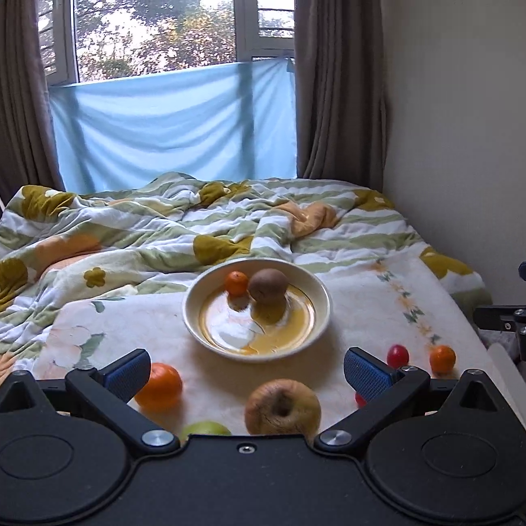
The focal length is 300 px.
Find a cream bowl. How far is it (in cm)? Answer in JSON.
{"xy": [211, 280], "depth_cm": 44.7}
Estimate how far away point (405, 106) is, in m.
1.005
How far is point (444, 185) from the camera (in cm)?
90.1
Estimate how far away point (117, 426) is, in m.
0.064
